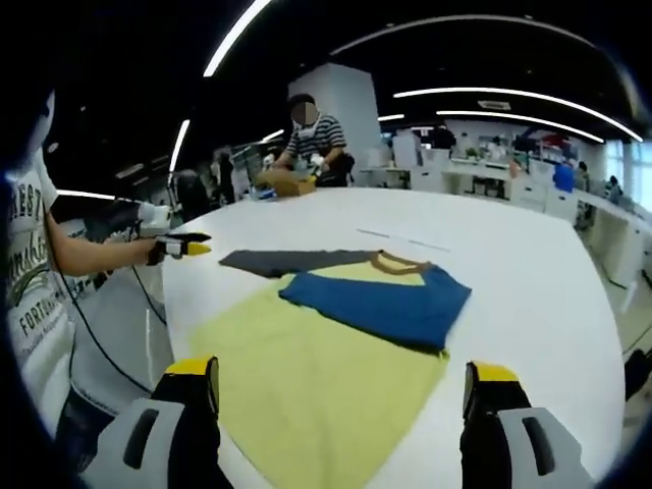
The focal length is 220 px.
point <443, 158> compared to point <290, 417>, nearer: point <290, 417>
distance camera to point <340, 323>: 31cm
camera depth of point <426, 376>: 20cm
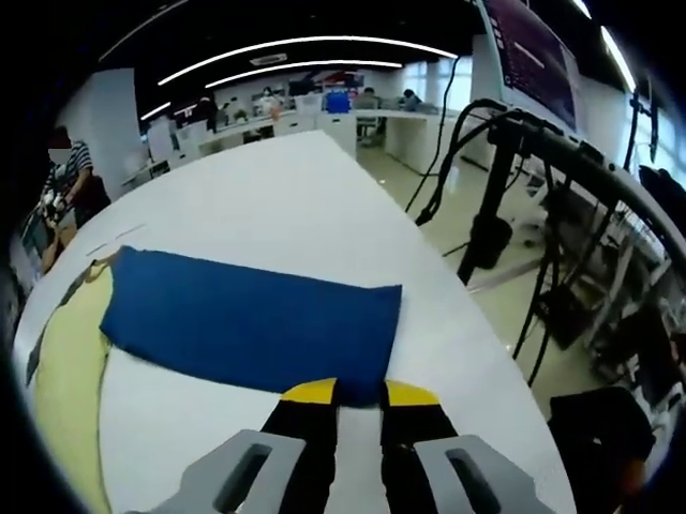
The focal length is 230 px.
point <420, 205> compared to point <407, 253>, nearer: point <407, 253>
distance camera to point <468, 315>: 14cm
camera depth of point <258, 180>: 36cm
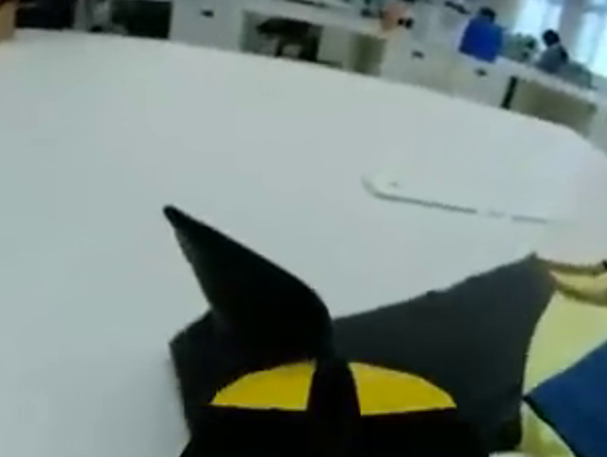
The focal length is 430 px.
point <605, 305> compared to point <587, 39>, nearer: point <605, 305>
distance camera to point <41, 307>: 24cm
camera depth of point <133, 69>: 70cm
